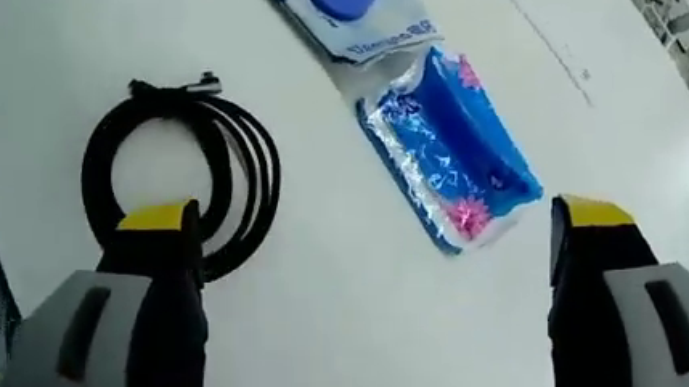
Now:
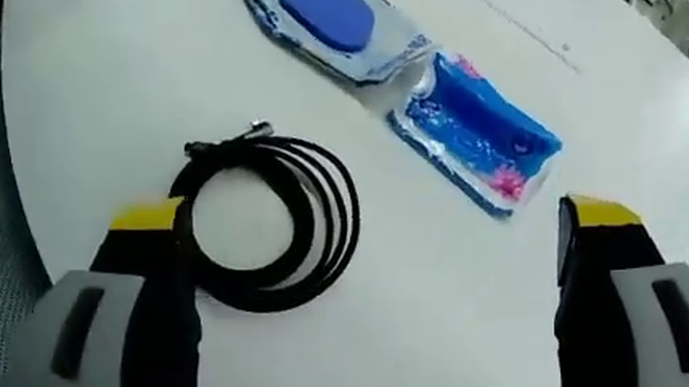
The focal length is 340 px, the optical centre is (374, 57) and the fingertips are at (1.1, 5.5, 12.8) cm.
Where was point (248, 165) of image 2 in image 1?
[185, 120]
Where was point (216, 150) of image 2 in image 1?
[156, 94]
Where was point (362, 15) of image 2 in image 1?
out of view
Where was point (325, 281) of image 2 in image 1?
[235, 261]
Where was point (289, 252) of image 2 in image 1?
[202, 222]
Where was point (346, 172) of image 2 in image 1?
[275, 154]
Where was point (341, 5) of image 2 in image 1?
out of view
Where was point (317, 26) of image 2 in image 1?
out of view
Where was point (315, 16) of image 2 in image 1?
out of view
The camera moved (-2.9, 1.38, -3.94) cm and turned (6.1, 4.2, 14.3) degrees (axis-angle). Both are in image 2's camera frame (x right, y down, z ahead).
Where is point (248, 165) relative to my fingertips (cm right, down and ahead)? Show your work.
Same point in image 1: (185, 120)
Lens distortion: too large to triangulate
Depth: about 20.9 cm
Right of the camera: about -8.5 cm
Down from the camera: about 7.3 cm
From the fingertips = (right, down, depth) - fingertips = (-8.5, 7.3, 20.9) - (1.1, 5.5, 12.8) = (-9.6, 1.8, 8.1) cm
Would closing now pinch that exact spot? no
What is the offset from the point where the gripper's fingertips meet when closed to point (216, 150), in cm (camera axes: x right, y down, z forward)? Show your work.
Same point in image 1: (156, 94)
Lens distortion: too large to triangulate
Depth: about 19.6 cm
Right of the camera: about -10.2 cm
Down from the camera: about 6.0 cm
From the fingertips = (right, down, depth) - fingertips = (-10.2, 6.0, 19.6) - (1.1, 5.5, 12.8) = (-11.3, 0.5, 6.8) cm
Would closing now pinch that exact spot? no
